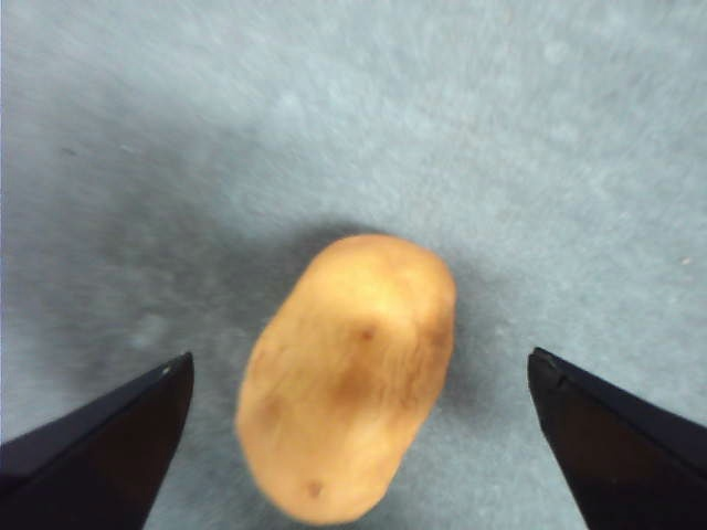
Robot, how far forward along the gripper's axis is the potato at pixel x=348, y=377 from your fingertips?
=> approximately 7 mm
